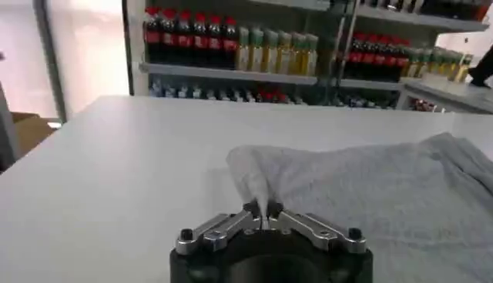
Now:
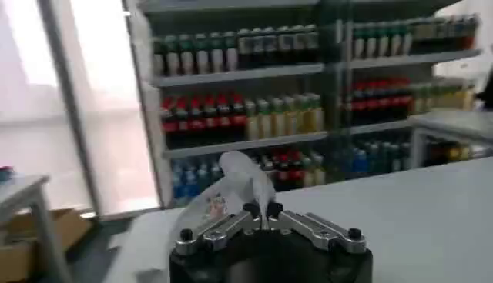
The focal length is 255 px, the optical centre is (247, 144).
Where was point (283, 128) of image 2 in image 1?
[274, 64]
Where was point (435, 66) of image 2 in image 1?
[439, 36]
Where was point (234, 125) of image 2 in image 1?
[224, 50]
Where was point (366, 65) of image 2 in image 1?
[373, 15]
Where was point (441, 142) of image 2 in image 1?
hidden
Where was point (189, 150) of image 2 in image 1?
[170, 67]
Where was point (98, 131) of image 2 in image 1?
[71, 33]
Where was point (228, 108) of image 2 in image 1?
[219, 30]
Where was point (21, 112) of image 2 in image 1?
out of view
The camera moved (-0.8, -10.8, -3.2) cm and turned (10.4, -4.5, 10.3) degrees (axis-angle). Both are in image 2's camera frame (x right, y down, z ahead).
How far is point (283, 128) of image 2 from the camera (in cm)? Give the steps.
Match in image 1: (274, 64)
Lens distortion: small
Without the rotation = (274, 64) rotated by (-10.4, 4.5, -10.3) degrees = (283, 107)
Parallax in y = 107 − 128 = -21 px
Pixels from centre = 107 − 144 = -37 px
Depth = (focal length × move down − pixels from centre × move ahead) ÷ parallax = (255 × (-10.8) − (-37) × (-3.2)) ÷ (-21) = (-2754 − 118.4) ÷ (-21) = -2872.4 ÷ (-21) = 136.8 cm
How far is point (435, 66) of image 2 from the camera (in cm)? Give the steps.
Match in image 1: (439, 36)
Lens distortion: small
Without the rotation = (439, 36) rotated by (-10.4, 4.5, -10.3) degrees = (438, 49)
Parallax in y = 49 − 66 = -17 px
Pixels from centre = 49 − 144 = -95 px
Depth = (focal length × move down − pixels from centre × move ahead) ÷ parallax = (255 × (-10.8) − (-95) × (-3.2)) ÷ (-17) = (-2754 − 304) ÷ (-17) = -3058 ÷ (-17) = 179.9 cm
